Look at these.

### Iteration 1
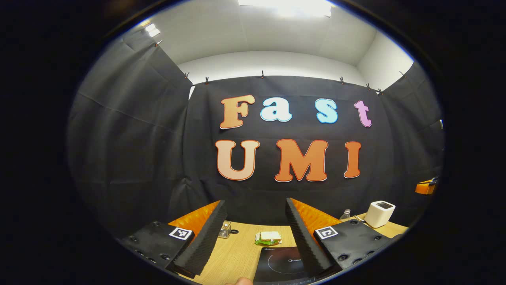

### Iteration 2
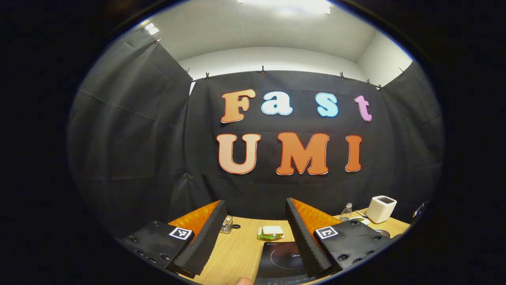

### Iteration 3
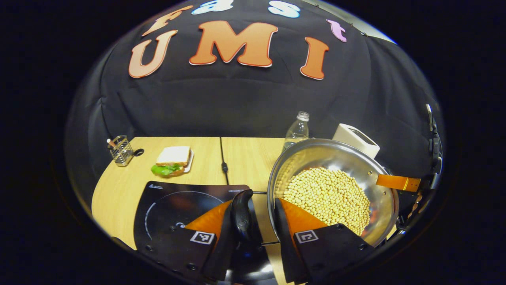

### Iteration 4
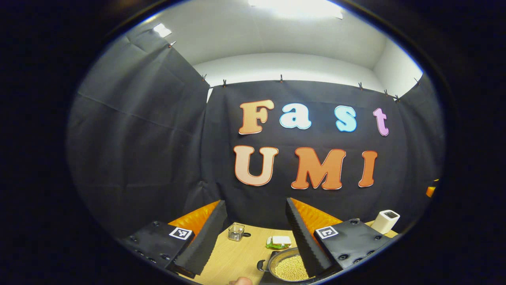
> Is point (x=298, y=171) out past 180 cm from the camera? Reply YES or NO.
NO.
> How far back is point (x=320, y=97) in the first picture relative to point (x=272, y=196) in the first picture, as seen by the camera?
13.8 cm.
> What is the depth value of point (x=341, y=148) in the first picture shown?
77.2 cm.
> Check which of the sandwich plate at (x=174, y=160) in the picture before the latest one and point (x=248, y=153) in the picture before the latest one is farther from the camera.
Point (x=248, y=153) in the picture before the latest one.
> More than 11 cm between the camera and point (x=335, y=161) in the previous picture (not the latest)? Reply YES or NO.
YES.
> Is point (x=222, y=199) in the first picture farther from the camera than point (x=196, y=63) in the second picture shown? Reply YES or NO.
NO.
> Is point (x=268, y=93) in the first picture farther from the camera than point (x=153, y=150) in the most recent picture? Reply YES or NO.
YES.
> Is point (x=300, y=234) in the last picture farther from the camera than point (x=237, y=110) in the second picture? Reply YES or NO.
NO.
